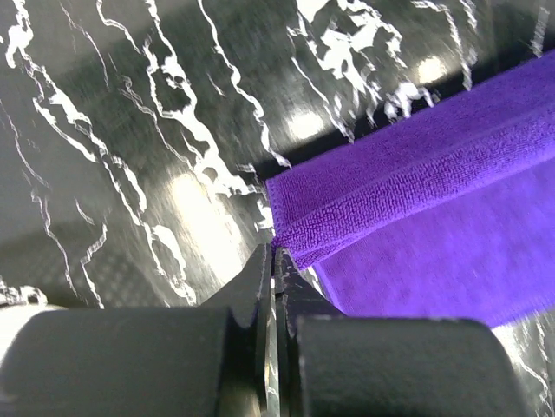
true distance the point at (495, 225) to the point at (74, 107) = 0.29 metres
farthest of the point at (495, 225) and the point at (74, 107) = The point at (495, 225)
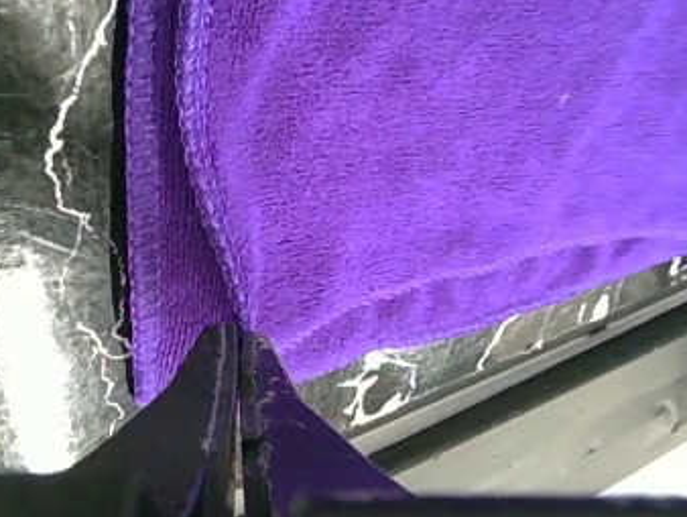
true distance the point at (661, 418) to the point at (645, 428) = 0.01 metres
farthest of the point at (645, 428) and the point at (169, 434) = The point at (645, 428)
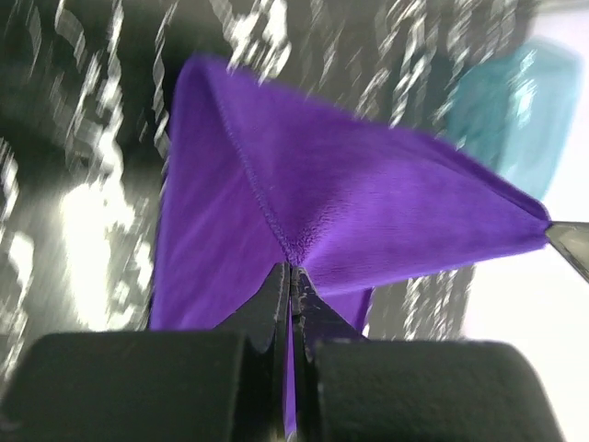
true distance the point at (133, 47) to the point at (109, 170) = 0.08 metres
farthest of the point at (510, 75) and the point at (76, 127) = The point at (510, 75)
